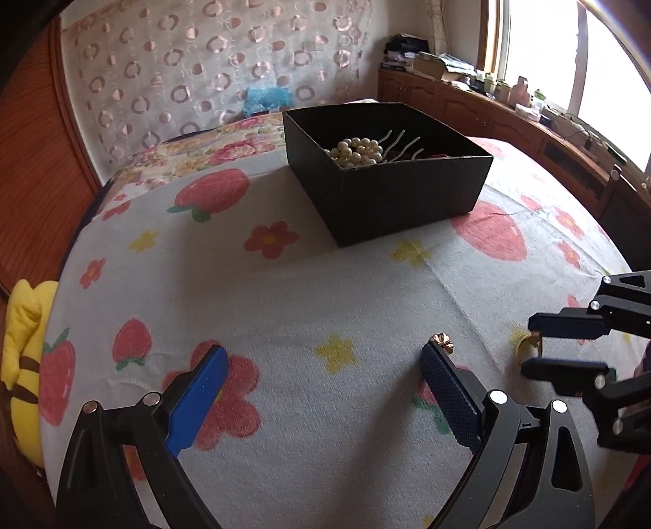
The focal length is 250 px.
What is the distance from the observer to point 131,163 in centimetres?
85.8

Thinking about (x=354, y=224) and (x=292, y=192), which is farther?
(x=292, y=192)

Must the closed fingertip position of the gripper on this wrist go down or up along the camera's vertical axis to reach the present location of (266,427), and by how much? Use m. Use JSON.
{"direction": "down", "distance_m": 0.033}

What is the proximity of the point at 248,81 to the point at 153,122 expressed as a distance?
0.789 metres

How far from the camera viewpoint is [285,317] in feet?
0.431

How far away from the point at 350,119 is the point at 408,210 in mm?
123

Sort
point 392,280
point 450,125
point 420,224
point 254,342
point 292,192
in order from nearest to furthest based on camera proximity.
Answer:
point 254,342 < point 392,280 < point 420,224 < point 292,192 < point 450,125

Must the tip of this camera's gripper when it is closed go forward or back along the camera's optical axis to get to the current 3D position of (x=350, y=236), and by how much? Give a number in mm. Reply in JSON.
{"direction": "forward", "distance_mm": 23}

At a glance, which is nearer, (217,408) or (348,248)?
(217,408)

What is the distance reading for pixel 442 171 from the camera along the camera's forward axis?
0.444 ft

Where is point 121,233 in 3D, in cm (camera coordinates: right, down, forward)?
(-19.9, -4.3, 18.3)

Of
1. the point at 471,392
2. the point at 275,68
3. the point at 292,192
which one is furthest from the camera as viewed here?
the point at 275,68

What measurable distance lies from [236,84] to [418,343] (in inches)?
81.34

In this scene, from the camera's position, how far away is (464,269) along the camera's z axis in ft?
0.487

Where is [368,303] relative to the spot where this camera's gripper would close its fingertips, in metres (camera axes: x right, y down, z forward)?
(0.024, -0.020, 0.005)

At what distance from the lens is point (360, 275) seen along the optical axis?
14.7 centimetres

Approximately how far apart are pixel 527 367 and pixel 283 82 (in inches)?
84.20

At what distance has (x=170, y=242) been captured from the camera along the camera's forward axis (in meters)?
0.170

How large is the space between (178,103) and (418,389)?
210.1 centimetres

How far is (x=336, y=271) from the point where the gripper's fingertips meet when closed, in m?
0.043

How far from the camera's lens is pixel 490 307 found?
13.1 centimetres

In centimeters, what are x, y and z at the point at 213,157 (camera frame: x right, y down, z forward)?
(-45.7, -49.2, 87.3)

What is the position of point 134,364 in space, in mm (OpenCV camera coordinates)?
(-113, 52, 110)

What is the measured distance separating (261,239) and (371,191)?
8.1 centimetres

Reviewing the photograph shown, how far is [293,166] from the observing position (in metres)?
0.214

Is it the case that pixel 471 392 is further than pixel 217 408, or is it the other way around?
pixel 217 408

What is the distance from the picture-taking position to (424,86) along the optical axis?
50.48 inches
